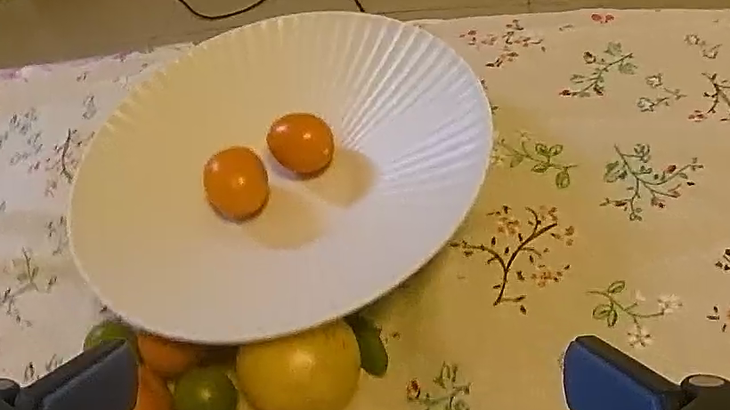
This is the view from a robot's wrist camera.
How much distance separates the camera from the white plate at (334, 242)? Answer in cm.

The white plate at (334, 242) sits about 30.2 cm away.

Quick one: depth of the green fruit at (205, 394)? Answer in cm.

Roughly 26.3 cm from the viewpoint.

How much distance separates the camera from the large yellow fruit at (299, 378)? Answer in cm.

Its depth is about 24.8 cm.

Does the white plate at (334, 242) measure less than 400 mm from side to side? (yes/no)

yes

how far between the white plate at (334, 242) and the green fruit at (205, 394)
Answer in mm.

About 90 mm apart.

